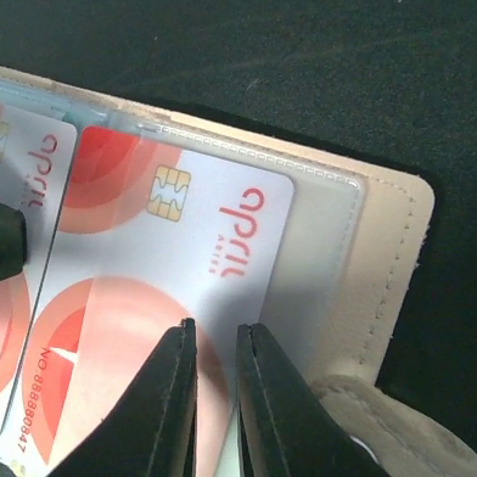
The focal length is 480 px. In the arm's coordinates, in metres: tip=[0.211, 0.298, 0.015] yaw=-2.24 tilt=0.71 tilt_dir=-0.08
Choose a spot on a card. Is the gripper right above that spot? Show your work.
Card: at (168, 236)
Going straight down, the gripper lands at: (222, 349)
Gap right in the image: about -0.012 m
Gap up in the image: about 0.023 m
Image right, in the arm's axes = (cos(yaw), sin(yaw)) = (cos(-2.24), sin(-2.24)) = (-0.620, -0.784)
Image up, in the arm's axes = (-sin(yaw), cos(yaw)) = (0.784, -0.620)
Move = gap right * image right + gap up * image up = -0.012 * (-0.620, -0.784) + 0.023 * (0.784, -0.620) = (0.025, -0.005) m
Target = tip + move = (0.211, 0.298) + (0.025, -0.005) = (0.236, 0.293) m
Distance to move = sqrt(0.025^2 + (-0.005)^2) = 0.025 m
Lined up (within 0.02 m)? 0.025 >= 0.02, so no
